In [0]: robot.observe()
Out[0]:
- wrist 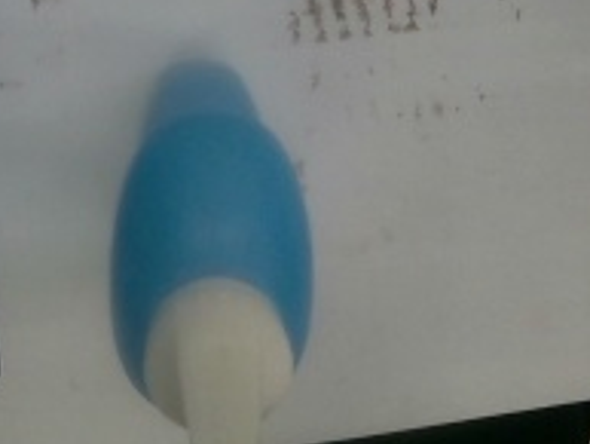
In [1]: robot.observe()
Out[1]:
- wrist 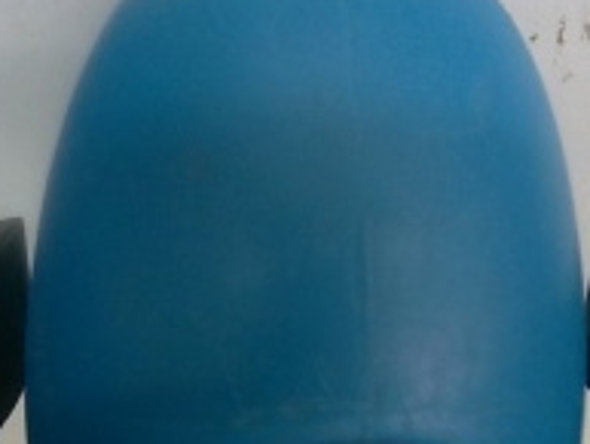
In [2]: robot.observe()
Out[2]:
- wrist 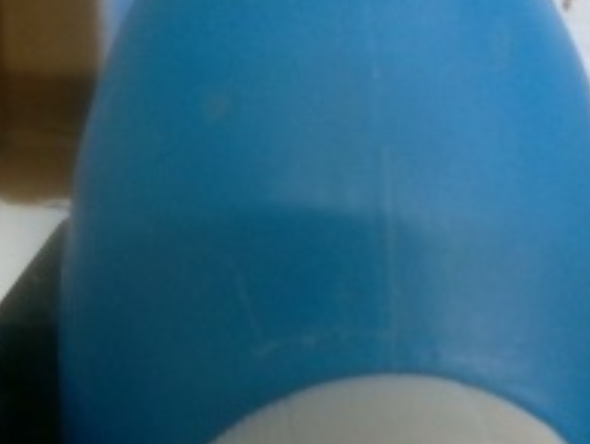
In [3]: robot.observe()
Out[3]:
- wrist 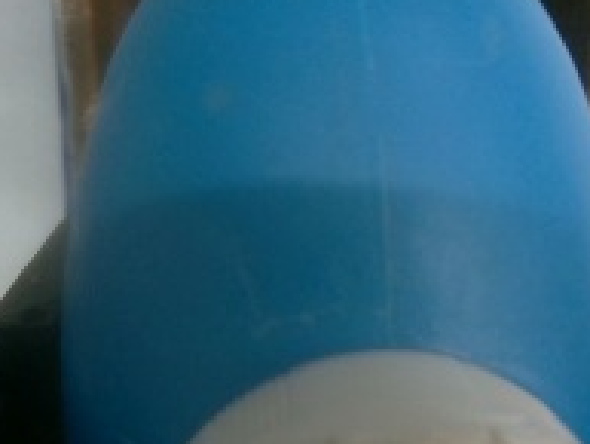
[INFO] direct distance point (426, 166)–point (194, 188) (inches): 1
